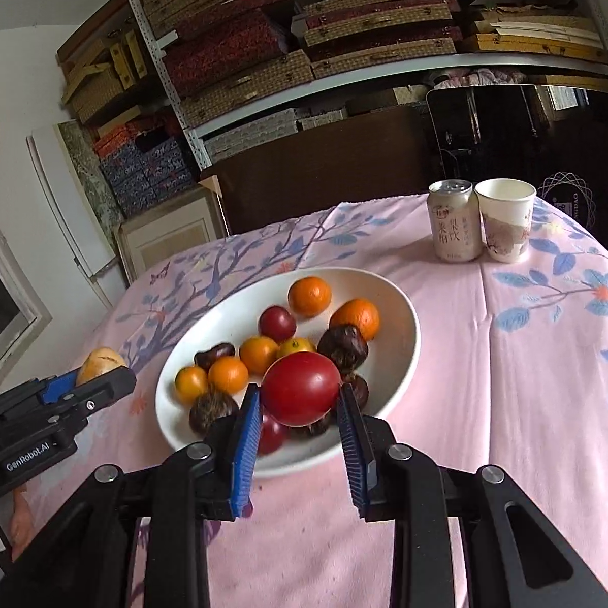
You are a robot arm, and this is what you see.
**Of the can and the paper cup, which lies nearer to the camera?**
the paper cup

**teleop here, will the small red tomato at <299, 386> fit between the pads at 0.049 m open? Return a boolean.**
true

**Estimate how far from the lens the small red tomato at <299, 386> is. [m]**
roughly 0.113 m

